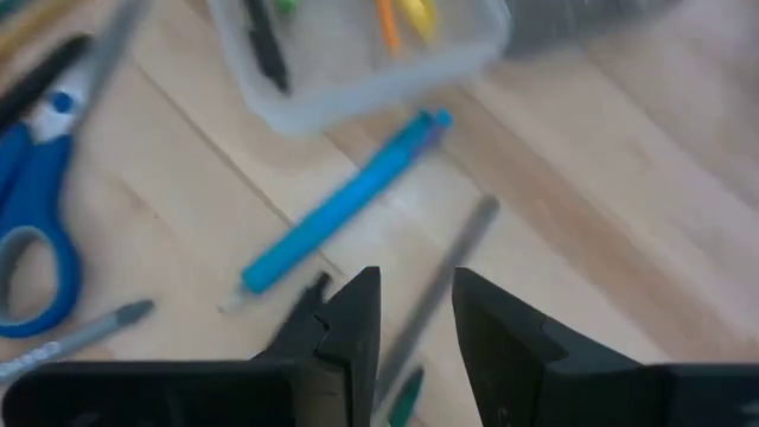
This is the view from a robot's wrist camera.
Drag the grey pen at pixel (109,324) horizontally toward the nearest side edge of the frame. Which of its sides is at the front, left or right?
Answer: Left
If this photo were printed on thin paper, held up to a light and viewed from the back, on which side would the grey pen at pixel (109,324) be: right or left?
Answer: Right
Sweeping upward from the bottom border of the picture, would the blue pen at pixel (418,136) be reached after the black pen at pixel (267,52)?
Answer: No
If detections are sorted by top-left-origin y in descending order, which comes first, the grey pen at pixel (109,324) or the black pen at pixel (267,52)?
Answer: The grey pen
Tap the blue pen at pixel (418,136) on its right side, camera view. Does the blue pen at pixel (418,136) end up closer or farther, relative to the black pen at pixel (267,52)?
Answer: Closer
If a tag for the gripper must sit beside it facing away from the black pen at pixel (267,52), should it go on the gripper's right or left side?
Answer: Right
